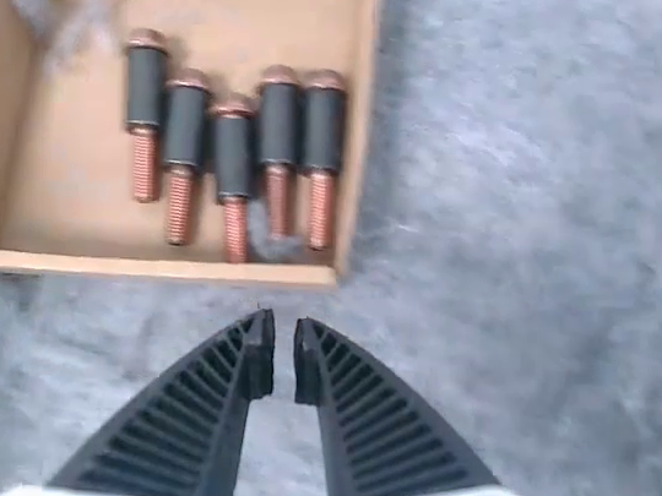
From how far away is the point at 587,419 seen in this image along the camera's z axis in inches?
8.23

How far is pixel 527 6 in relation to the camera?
254 mm

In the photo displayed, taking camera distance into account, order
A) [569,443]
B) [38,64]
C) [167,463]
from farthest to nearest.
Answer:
[38,64] > [569,443] > [167,463]

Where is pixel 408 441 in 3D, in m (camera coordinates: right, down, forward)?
(0.013, 0.032, 0.092)

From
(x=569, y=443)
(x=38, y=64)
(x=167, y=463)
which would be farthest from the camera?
(x=38, y=64)

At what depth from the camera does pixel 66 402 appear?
0.225 metres

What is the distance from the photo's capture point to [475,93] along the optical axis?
0.245 metres

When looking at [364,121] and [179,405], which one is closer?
[179,405]

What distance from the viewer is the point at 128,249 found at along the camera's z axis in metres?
0.239

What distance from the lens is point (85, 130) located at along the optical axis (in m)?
0.254

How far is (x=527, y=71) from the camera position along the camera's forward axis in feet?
0.804

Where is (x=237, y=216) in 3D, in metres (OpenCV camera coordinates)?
(-0.039, -0.013, 0.229)

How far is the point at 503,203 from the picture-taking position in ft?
0.760

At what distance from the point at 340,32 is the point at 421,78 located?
0.149 feet

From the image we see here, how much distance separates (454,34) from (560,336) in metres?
0.141

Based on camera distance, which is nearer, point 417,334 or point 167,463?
point 167,463

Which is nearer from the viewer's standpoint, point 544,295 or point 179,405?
point 179,405

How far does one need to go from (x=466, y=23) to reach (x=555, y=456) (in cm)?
18.8

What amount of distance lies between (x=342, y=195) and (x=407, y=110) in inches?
1.97

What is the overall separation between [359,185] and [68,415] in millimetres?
152

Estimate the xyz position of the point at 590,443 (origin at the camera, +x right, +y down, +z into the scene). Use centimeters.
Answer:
(9.6, 7.3, 20.7)

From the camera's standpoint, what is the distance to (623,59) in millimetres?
243
